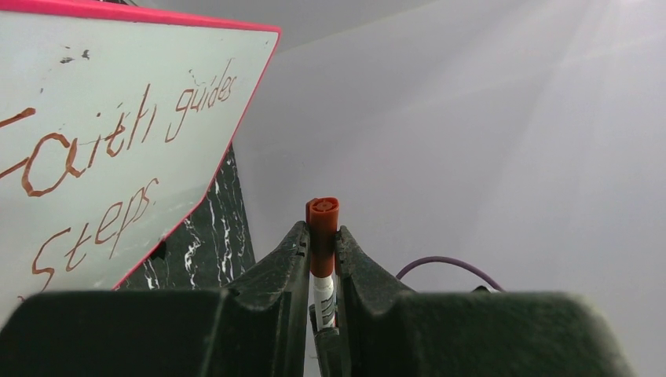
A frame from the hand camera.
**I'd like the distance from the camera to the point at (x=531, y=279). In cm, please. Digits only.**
67.9

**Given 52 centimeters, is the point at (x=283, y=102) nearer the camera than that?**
nope

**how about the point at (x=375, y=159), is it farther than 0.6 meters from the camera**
yep

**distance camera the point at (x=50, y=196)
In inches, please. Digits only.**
6.8

